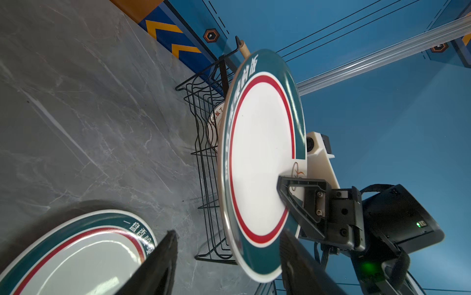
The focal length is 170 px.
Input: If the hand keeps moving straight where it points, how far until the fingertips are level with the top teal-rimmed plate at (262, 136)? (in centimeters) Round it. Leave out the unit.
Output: 9
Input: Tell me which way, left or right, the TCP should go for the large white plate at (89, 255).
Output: left
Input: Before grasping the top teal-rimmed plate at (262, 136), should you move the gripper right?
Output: Yes.
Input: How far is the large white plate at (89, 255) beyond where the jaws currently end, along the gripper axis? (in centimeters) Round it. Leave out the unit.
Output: 7
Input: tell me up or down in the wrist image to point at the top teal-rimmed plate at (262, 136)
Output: up
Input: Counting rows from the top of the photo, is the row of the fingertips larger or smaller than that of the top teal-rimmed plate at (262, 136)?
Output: Larger.
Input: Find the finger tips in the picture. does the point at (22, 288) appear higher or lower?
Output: Lower.
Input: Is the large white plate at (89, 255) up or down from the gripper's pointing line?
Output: down
